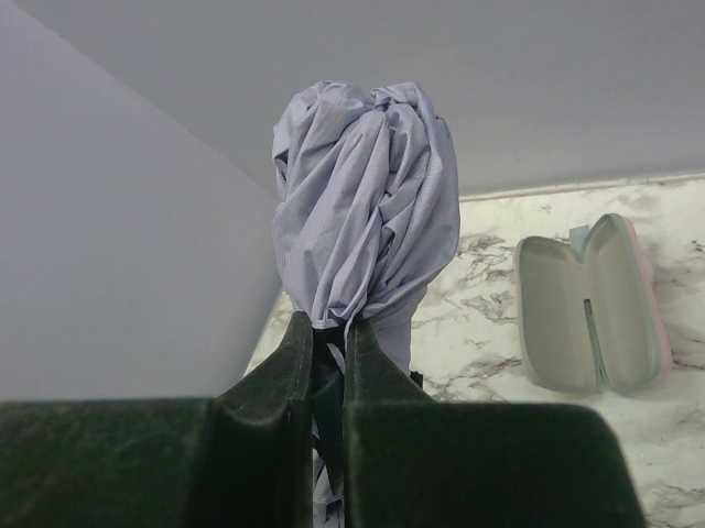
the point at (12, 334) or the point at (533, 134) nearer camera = point at (533, 134)
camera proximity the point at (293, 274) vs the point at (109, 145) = point at (293, 274)
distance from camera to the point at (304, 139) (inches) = 5.5
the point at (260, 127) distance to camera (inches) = 27.6
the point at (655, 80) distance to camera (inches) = 15.8
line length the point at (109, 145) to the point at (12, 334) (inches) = 12.5
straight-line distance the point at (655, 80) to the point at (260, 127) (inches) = 21.0
